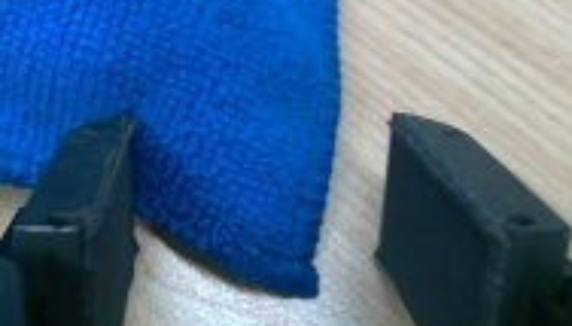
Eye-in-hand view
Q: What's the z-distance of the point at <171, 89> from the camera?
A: 0.092 metres.
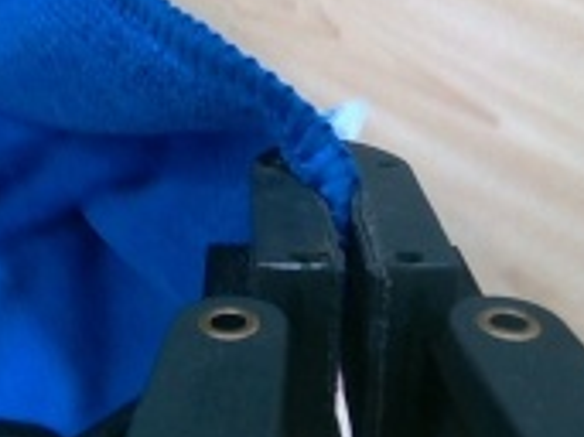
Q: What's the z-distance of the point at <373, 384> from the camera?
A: 0.080 metres.
